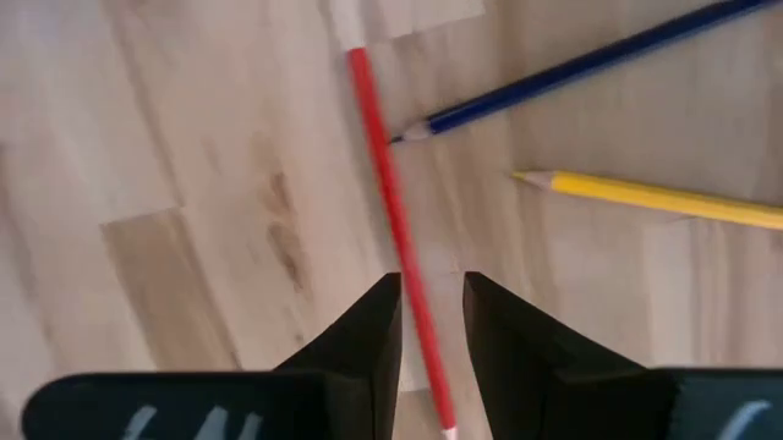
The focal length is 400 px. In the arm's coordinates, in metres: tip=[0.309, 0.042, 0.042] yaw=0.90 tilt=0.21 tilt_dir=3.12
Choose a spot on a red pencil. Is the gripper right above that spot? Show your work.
Red pencil: at (357, 55)
Where the gripper would land: (441, 241)
Error right in the image ≈ -0.032 m
Error up in the image ≈ 0.071 m
Image right, in the arm's axes = (cos(yaw), sin(yaw)) = (cos(0.90), sin(0.90)) = (0.622, 0.783)
Image up, in the arm's axes = (-sin(yaw), cos(yaw)) = (-0.783, 0.622)
Move = error right × image right + error up × image up = -0.032 × (0.622, 0.783) + 0.071 × (-0.783, 0.622) = (-0.075, 0.019) m
New position = tip + move = (0.309, 0.042) + (-0.075, 0.019) = (0.234, 0.061) m
Length of the move = √((-0.075)² + 0.019²) = 0.077 m
Lined up (within 0.02 m)? 0.077 ≥ 0.02, so no
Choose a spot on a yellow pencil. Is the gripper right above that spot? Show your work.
Yellow pencil: at (691, 203)
Where the gripper would land: (441, 241)
Error right in the image ≈ 0.092 m
Error up in the image ≈ 0.018 m
Image right, in the arm's axes = (cos(yaw), sin(yaw)) = (cos(0.90), sin(0.90)) = (0.622, 0.783)
Image up, in the arm's axes = (-sin(yaw), cos(yaw)) = (-0.783, 0.622)
Move = error right × image right + error up × image up = 0.092 × (0.622, 0.783) + 0.018 × (-0.783, 0.622) = (0.043, 0.083) m
New position = tip + move = (0.309, 0.042) + (0.043, 0.083) = (0.352, 0.125) m
Length of the move = √(0.043² + 0.083²) = 0.093 m
Lined up (within 0.02 m)? 0.093 ≥ 0.02, so no
